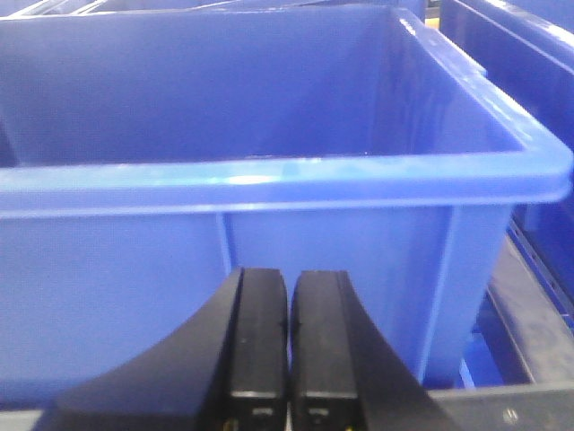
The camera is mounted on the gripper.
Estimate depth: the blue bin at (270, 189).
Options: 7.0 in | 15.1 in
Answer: 7.0 in
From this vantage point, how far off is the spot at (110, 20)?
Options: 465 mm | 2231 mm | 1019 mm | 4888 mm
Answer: 465 mm
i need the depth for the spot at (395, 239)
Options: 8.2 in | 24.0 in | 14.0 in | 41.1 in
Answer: 8.2 in
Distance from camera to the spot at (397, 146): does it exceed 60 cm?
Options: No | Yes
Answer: No
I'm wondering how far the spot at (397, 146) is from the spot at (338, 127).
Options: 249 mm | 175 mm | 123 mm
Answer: 123 mm
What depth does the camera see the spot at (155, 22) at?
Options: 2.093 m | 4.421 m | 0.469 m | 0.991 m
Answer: 0.469 m
